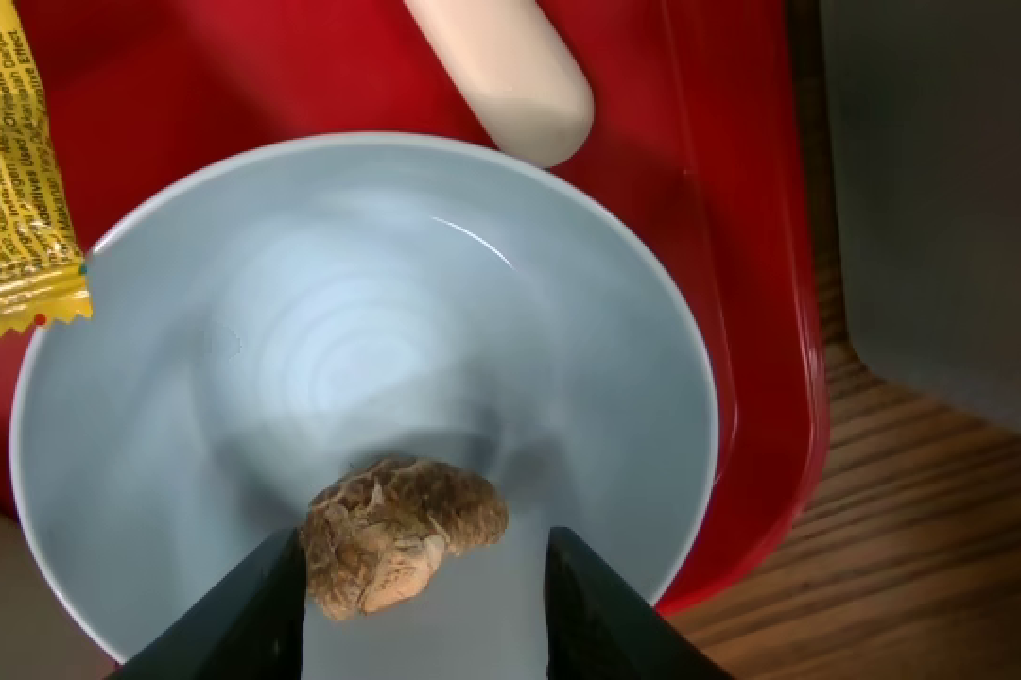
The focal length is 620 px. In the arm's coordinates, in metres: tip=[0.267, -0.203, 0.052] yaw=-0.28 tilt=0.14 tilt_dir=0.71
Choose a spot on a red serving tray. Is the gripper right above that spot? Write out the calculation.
Red serving tray: pixel (188, 82)
Spot straight below the gripper: (407, 399)
Error right in the picture ≈ -0.045 m
Error up in the picture ≈ 0.072 m
Picture right, in the arm's axes = (cos(yaw), sin(yaw)) = (cos(-0.28), sin(-0.28)) = (0.961, -0.276)
Picture up, in the arm's axes = (-sin(yaw), cos(yaw)) = (0.276, 0.961)
Move = error right × picture right + error up × picture up = -0.045 × (0.961, -0.276) + 0.072 × (0.276, 0.961) = (-0.023, 0.082) m
Target = tip + move = (0.267, -0.203) + (-0.023, 0.082) = (0.244, -0.121) m
Length of the move = √((-0.023)² + 0.082²) = 0.085 m
Lined up (within 0.02 m)? 0.085 ≥ 0.02, so no
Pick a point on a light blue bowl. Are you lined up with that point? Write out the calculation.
Light blue bowl: pixel (373, 295)
Spot straight below the gripper: (407, 399)
Error right in the picture ≈ -0.008 m
Error up in the picture ≈ 0.027 m
Picture right, in the arm's axes = (cos(yaw), sin(yaw)) = (cos(-0.28), sin(-0.28)) = (0.961, -0.276)
Picture up, in the arm's axes = (-sin(yaw), cos(yaw)) = (0.276, 0.961)
Move = error right × picture right + error up × picture up = -0.008 × (0.961, -0.276) + 0.027 × (0.276, 0.961) = (0.000, 0.028) m
Target = tip + move = (0.267, -0.203) + (0.000, 0.028) = (0.267, -0.175) m
Length of the move = √(0.000² + 0.028²) = 0.028 m
Lined up (within 0.02 m)? 0.028 ≥ 0.02, so no
